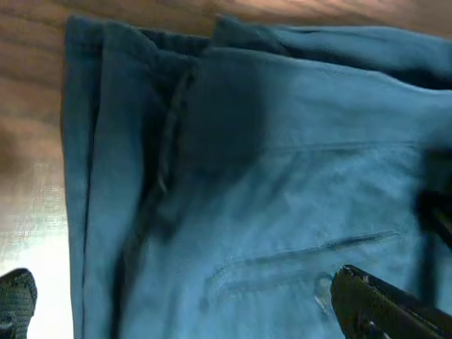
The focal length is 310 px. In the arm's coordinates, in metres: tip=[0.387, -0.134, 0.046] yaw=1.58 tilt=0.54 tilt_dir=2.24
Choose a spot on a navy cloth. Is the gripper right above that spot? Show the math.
Navy cloth: pixel (262, 138)
Spot straight below the gripper: (130, 230)
Error right in the picture ≈ 0.071 m
Error up in the picture ≈ 0.042 m
Picture right, in the arm's axes = (cos(yaw), sin(yaw)) = (cos(1.58), sin(1.58)) = (-0.009, 1.000)
Picture up, in the arm's axes = (-sin(yaw), cos(yaw)) = (-1.000, -0.009)
Move = error right × picture right + error up × picture up = 0.071 × (-0.009, 1.000) + 0.042 × (-1.000, -0.009) = (-0.043, 0.071) m
Target = tip + move = (0.387, -0.134) + (-0.043, 0.071) = (0.344, -0.063) m
Length of the move = √((-0.043)² + 0.071²) = 0.083 m
Lined up (within 0.02 m)? 0.083 ≥ 0.02, so no
